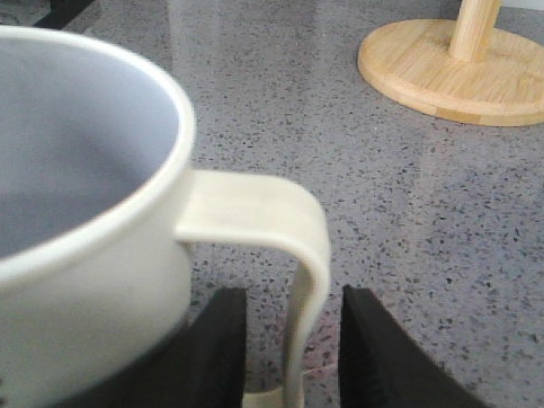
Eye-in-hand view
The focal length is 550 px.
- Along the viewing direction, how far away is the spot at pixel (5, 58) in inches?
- It's roughly 4.8 inches from the lens.
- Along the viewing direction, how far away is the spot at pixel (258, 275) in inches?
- It's roughly 7.9 inches from the lens.
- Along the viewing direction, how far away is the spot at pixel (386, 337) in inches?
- It's roughly 3.6 inches from the lens.
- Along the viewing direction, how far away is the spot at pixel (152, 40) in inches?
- It's roughly 13.8 inches from the lens.
